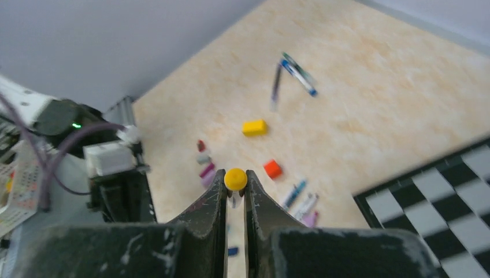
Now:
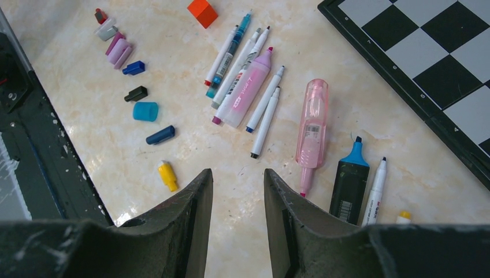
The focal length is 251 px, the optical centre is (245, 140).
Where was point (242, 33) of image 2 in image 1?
[298, 194]
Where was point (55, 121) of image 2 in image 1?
[151, 212]
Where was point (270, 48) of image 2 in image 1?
[316, 213]
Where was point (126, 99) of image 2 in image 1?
hidden
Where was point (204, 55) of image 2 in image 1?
hidden
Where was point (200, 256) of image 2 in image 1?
on the gripper
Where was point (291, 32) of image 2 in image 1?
[332, 204]
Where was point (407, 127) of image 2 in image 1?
out of view
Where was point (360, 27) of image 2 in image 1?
[380, 222]
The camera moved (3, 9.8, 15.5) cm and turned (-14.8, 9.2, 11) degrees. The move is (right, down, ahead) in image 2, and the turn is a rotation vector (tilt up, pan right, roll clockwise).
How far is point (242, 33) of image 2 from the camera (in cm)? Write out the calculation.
Same point in image 1: (298, 194)
Lens distortion: small
Corrected for the turn = (298, 194) rotated by (14.8, -9.2, -11) degrees = (259, 121)
Disparity in y = 121 - 33 = 88 px
Pixels from centre = 121 - 140 = -19 px
Depth = (focal length * move down - pixels from centre * move ahead) / disparity = (251 * 9.8 - (-19) * 15.5) / 88 = (2459.8 - (-294.5)) / 88 = 2754.3 / 88 = 31.3 cm
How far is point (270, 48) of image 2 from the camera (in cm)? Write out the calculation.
Same point in image 1: (316, 213)
Lens distortion: small
Corrected for the turn = (316, 213) rotated by (14.8, -9.2, -11) degrees = (278, 135)
Disparity in y = 135 - 48 = 87 px
Pixels from centre = 135 - 140 = -5 px
Depth = (focal length * move down - pixels from centre * move ahead) / disparity = (251 * 9.8 - (-5) * 15.5) / 87 = (2459.8 - (-77.5)) / 87 = 2537.3 / 87 = 29.2 cm
